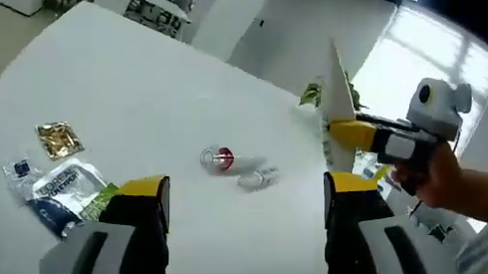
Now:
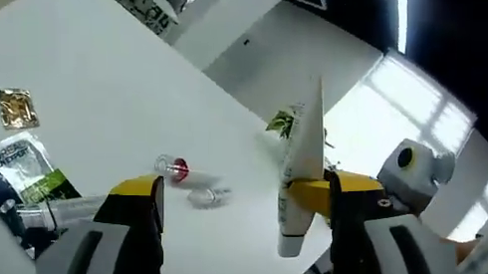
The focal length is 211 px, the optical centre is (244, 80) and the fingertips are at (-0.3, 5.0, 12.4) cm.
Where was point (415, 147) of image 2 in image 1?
[432, 83]
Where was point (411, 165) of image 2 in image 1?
[431, 99]
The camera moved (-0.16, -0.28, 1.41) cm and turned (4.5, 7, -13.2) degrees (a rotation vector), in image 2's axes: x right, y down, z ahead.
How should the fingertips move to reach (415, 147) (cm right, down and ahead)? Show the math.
In image 1: (432, 83)
Lens distortion: too large to triangulate
Depth: about 16.1 cm
Right of the camera: about 18.3 cm
Down from the camera: about 7.2 cm
Offset = (right, down, depth) - fingertips = (18.3, 7.2, 16.1) - (-0.3, 5.0, 12.4) = (18.6, 2.2, 3.7) cm
Is that point where the fingertips would close? no
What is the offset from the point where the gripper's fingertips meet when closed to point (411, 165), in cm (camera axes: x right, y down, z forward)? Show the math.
In image 1: (431, 99)
Lens distortion: too large to triangulate
Depth: about 15.2 cm
Right of the camera: about 17.2 cm
Down from the camera: about 8.7 cm
Offset = (right, down, depth) - fingertips = (17.2, 8.7, 15.2) - (-0.3, 5.0, 12.4) = (17.5, 3.7, 2.8) cm
Is that point where the fingertips would close? no
